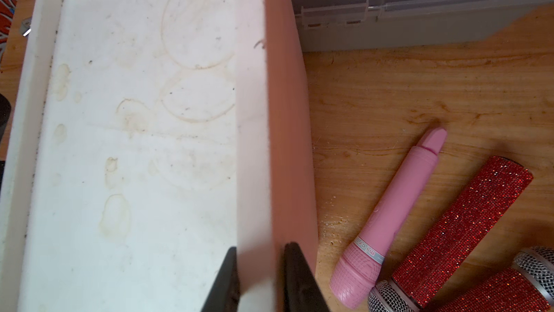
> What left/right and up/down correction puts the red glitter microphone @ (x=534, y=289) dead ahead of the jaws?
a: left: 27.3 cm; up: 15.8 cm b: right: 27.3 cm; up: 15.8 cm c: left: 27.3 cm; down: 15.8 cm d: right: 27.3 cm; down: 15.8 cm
d
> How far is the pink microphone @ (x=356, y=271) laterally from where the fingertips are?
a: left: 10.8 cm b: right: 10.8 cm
b
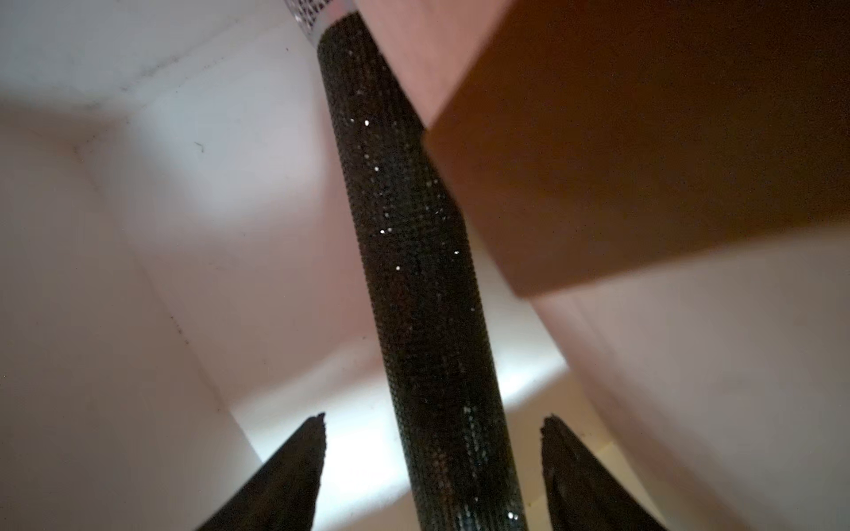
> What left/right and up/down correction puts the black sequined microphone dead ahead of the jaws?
Right: 1.4 cm; down: 0.9 cm
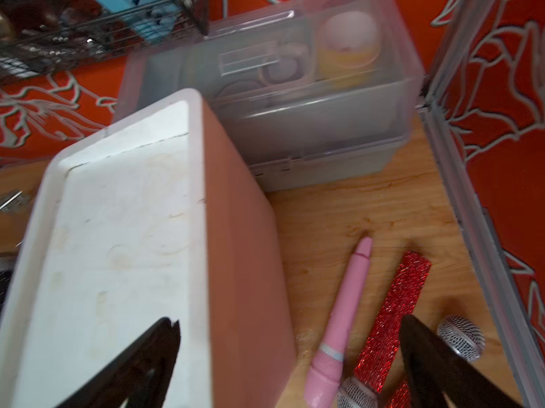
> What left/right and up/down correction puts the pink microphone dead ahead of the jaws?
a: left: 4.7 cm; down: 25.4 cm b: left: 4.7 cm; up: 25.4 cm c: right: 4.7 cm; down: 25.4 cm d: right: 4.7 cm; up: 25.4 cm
c
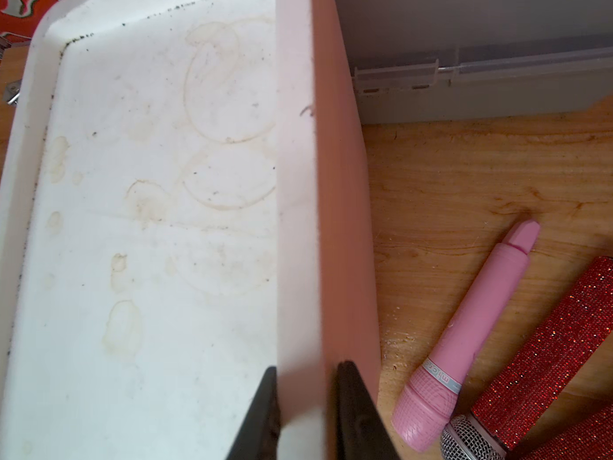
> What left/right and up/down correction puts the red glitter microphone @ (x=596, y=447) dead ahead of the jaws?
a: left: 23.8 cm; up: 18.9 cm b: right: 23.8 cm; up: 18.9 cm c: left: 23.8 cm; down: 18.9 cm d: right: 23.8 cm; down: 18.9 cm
d
